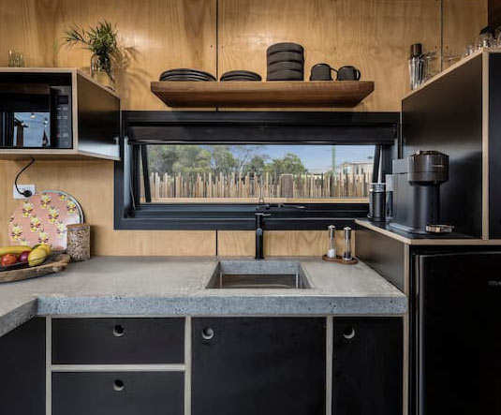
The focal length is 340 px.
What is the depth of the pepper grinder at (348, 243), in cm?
182.8
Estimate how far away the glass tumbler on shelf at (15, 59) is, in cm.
182.1
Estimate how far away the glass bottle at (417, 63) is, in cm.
189.8
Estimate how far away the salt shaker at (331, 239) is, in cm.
188.9
